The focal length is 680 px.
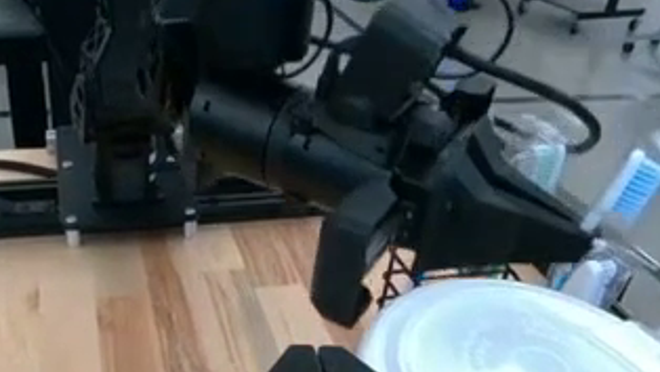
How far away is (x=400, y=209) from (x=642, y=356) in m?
0.123

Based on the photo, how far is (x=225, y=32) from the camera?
1.075ft

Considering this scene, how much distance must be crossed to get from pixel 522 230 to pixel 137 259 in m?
0.369

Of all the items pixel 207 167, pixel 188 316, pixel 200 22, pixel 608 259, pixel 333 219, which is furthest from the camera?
pixel 188 316

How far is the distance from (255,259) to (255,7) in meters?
0.326

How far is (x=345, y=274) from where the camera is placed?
0.893 feet

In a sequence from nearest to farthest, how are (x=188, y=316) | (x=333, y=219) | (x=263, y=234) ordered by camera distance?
(x=333, y=219) < (x=188, y=316) < (x=263, y=234)

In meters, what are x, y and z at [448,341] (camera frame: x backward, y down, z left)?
(-0.208, 0.047, -0.035)

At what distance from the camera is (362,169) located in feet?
1.064

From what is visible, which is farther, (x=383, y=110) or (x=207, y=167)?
(x=207, y=167)

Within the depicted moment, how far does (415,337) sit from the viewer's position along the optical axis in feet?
0.685

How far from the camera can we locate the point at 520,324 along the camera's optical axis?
8.65 inches

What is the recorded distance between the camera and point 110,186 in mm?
603

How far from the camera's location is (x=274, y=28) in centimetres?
32.6

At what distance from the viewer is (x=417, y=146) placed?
0.326 metres

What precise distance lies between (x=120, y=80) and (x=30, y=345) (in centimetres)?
21.7

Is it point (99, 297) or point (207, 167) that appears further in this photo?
point (99, 297)

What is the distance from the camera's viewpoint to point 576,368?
0.205m

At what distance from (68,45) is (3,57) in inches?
3.58

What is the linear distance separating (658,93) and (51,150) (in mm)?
3969

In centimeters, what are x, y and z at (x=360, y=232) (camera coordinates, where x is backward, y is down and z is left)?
(-26.3, 1.8, -1.1)

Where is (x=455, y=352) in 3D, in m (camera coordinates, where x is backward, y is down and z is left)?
(-0.204, 0.050, -0.037)

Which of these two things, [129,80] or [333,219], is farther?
[129,80]
